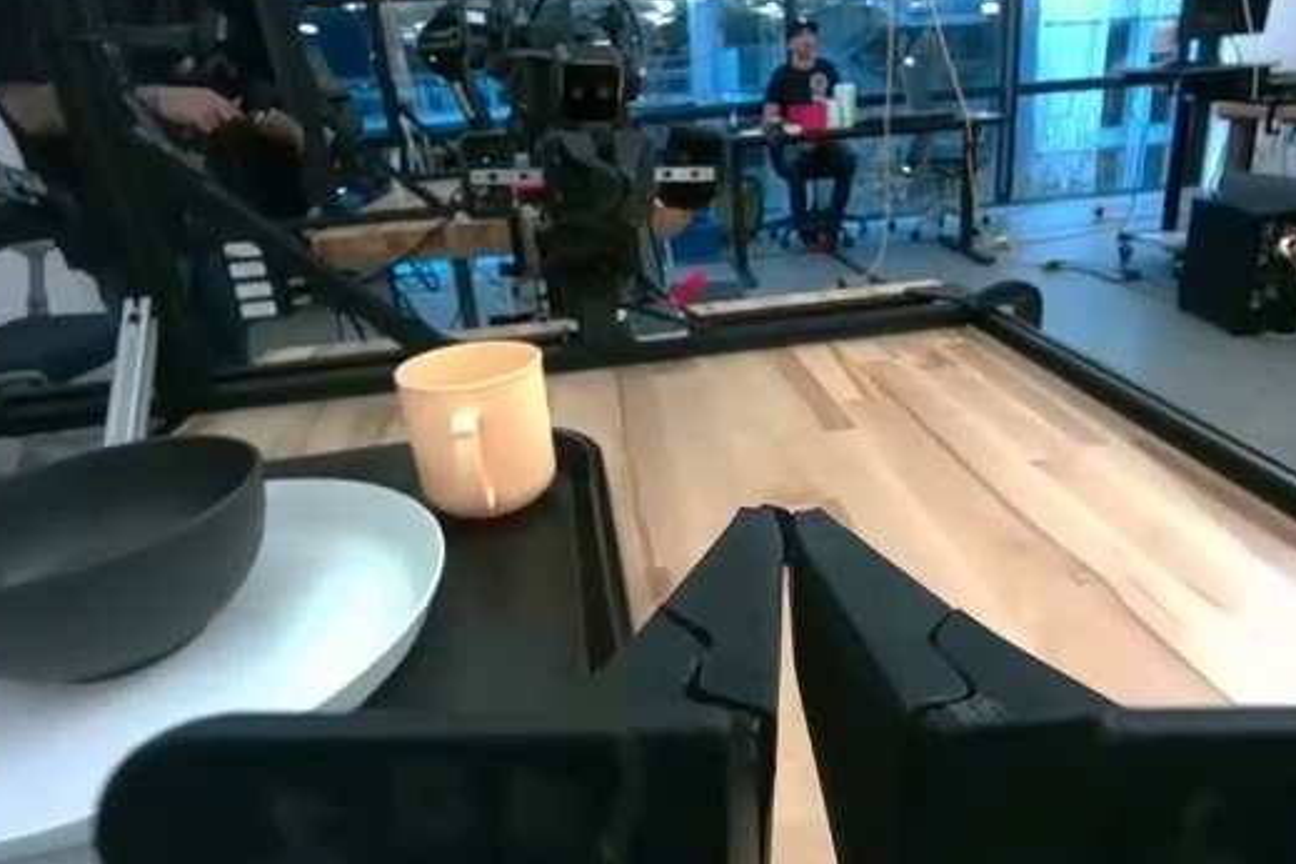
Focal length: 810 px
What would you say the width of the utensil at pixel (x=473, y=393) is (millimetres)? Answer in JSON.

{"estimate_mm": 79}

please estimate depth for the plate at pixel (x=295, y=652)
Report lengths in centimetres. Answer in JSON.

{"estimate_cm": 37.8}

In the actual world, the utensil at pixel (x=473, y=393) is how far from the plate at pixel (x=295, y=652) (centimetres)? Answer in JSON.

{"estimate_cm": 15.4}

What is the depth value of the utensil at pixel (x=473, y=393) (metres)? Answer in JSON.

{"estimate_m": 0.445}

